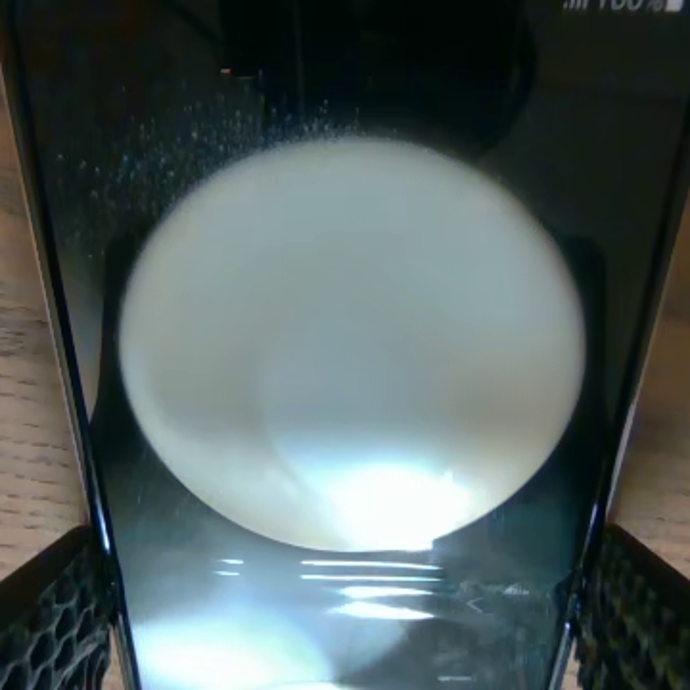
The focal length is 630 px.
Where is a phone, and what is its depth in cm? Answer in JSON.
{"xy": [345, 365], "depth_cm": 7.4}
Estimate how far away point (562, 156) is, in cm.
6.7
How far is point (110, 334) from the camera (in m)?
0.075
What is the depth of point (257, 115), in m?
0.065
